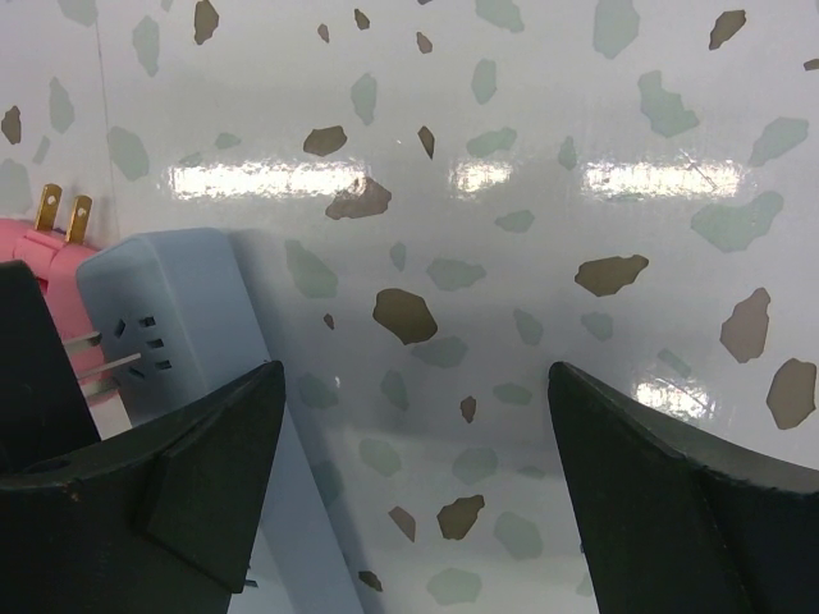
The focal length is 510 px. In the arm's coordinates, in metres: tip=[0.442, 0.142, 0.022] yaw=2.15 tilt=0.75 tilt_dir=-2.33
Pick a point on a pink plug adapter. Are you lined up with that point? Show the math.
Pink plug adapter: pixel (53, 255)
Spot straight below the gripper: (423, 365)
Gap right in the image ~ -0.119 m
Gap up in the image ~ 0.035 m
Image right, in the arm's axes = (cos(yaw), sin(yaw)) = (cos(2.15), sin(2.15)) = (-0.547, 0.837)
Image up, in the arm's axes = (-sin(yaw), cos(yaw)) = (-0.837, -0.547)
Move = gap right * image right + gap up * image up = -0.119 * (-0.547, 0.837) + 0.035 * (-0.837, -0.547) = (0.036, -0.119) m
New position = tip + move = (0.442, 0.142) + (0.036, -0.119) = (0.478, 0.023) m
Length of the move = sqrt(0.036**2 + (-0.119)**2) = 0.124 m
Lined up (within 0.02 m)? 0.124 >= 0.02, so no
